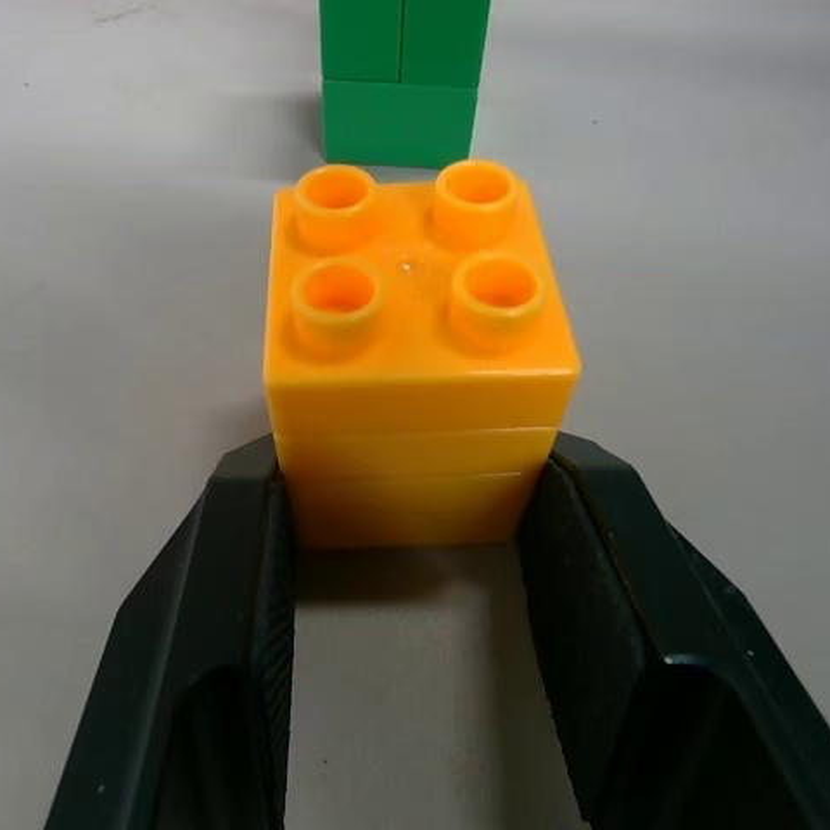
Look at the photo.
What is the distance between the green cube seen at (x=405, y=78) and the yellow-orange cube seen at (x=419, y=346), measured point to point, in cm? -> 9.2 centimeters
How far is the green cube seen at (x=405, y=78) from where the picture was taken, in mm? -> 141 millimeters
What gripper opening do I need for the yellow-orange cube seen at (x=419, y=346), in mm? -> 34 millimeters
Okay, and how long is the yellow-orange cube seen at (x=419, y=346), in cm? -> 5.0 centimeters
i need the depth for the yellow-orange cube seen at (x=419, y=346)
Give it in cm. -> 7.4 centimeters
